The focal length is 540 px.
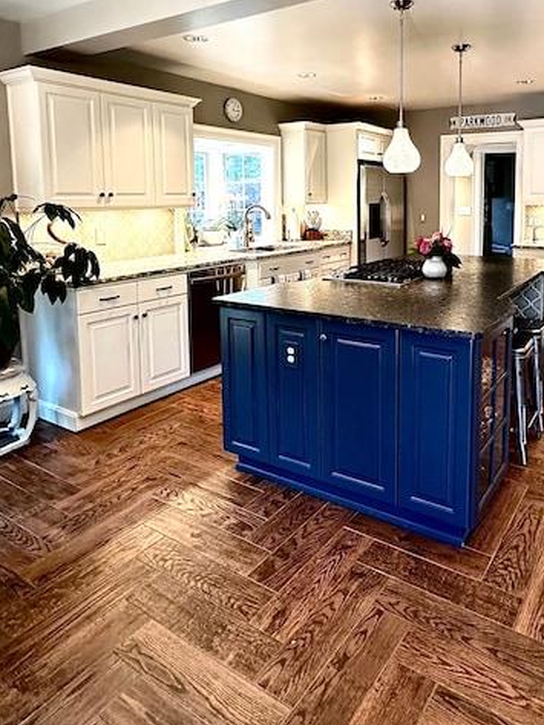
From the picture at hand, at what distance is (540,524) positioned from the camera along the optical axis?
2.51 metres

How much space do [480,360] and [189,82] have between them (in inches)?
154

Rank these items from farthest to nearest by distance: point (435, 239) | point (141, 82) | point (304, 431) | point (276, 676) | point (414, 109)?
point (414, 109)
point (141, 82)
point (435, 239)
point (304, 431)
point (276, 676)

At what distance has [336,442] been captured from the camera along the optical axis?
2.66 meters

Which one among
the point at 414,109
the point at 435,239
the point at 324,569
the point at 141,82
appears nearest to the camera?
the point at 324,569

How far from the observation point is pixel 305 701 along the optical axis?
71.8 inches

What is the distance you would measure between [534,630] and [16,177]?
3652 mm

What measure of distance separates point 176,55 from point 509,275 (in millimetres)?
3029

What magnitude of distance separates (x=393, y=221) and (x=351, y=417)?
4.76 metres

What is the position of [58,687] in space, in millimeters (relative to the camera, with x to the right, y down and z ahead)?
(-613, 925, 1962)

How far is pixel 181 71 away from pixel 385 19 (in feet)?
7.16

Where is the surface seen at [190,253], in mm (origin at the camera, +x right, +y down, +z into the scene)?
(-704, -1014, 4791)

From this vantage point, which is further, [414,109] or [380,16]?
[414,109]

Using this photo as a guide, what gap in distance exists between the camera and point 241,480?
304cm

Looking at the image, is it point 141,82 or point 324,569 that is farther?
point 141,82

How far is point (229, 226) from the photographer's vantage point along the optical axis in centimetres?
508

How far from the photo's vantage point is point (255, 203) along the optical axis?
5.74 m

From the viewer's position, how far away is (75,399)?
360cm

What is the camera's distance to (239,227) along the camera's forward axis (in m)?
5.44

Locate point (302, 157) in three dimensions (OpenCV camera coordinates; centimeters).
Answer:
(34, -233, 567)

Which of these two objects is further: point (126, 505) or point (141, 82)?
point (141, 82)

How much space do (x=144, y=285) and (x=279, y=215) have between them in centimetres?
266

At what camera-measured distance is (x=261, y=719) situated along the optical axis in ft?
5.87
